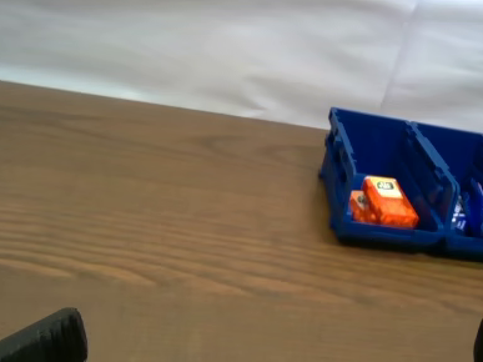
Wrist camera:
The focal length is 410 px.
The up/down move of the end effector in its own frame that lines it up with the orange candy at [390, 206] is 4 inches down.
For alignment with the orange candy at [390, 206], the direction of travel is right.
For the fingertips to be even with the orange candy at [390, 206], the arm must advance 11 inches.
